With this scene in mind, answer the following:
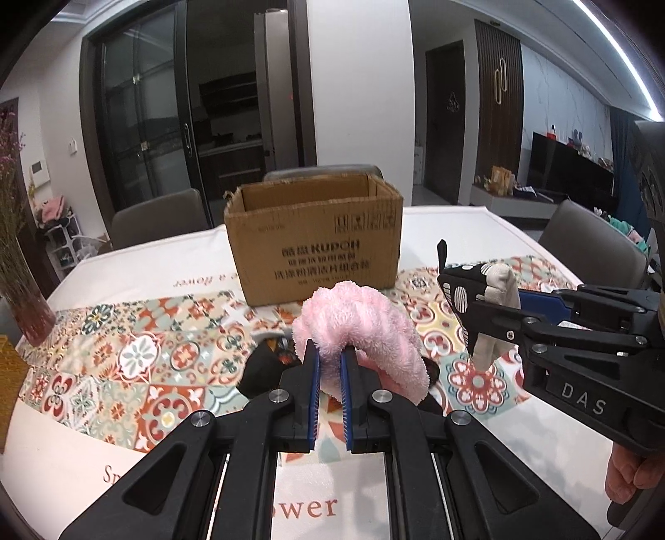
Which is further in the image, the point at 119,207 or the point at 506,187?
the point at 506,187

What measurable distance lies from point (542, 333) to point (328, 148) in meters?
1.426

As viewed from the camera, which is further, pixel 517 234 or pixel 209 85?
pixel 209 85

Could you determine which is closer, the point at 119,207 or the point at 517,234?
the point at 517,234

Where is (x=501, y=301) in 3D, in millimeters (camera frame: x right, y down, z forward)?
(98, 11, 122)

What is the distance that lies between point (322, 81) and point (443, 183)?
2370 mm

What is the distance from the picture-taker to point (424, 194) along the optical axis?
3091 mm

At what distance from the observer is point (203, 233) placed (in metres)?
0.630

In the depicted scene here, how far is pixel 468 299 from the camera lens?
144 millimetres

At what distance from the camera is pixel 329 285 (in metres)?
0.367

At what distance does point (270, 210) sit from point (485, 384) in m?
0.325

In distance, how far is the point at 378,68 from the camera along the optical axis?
3.316ft

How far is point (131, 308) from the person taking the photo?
38.3 centimetres

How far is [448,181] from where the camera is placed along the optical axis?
107.84 inches

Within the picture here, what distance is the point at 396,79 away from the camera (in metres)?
1.052

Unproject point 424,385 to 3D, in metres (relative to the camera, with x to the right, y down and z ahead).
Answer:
(0.050, 0.055, 0.122)

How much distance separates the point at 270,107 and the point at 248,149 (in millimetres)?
1802
